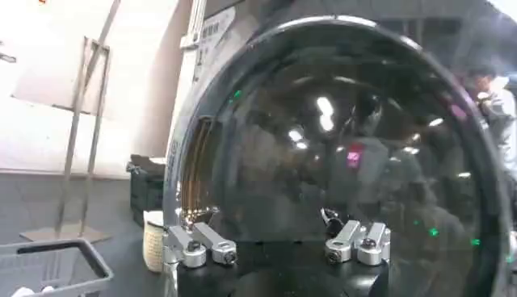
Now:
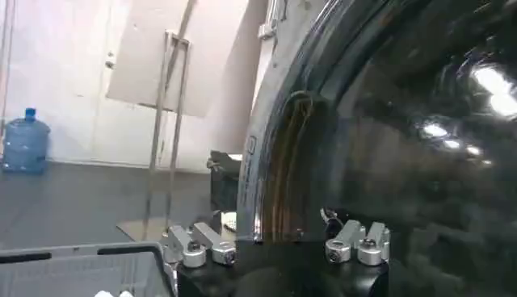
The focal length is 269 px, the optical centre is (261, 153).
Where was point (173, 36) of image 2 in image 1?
[93, 41]
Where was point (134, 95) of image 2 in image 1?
[47, 97]
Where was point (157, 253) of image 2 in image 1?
[83, 248]
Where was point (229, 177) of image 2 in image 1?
[149, 179]
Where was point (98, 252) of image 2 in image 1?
[18, 251]
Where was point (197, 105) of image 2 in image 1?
[118, 109]
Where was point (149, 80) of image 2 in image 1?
[65, 82]
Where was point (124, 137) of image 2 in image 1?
[23, 139]
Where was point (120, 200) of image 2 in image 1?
[22, 208]
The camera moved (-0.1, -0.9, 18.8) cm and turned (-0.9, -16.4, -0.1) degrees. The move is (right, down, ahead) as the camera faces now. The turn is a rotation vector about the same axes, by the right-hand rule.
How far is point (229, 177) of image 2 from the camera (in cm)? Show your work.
In image 1: (149, 179)
Lens distortion: small
Corrected for the turn = (149, 179) rotated by (0.9, 16.4, 0.1) degrees = (232, 173)
Parallax in y = 173 − 177 = -4 px, too small to triangulate
Depth ≈ 138.6 cm
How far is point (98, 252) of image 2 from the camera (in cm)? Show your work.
In image 1: (18, 251)
Lens distortion: small
Corrected for the turn = (18, 251) rotated by (0.9, 16.4, 0.1) degrees = (132, 229)
Parallax in x = 132 − 98 = 34 px
Pixels from centre = 132 − 261 = -129 px
Depth = (focal length × move right − pixels from centre × move ahead) / parallax = (269 × (-0.1) − (-129) × 18.8) / 34 = (-26.9 − (-2425.2)) / 34 = 2398.3 / 34 = 70.5 cm
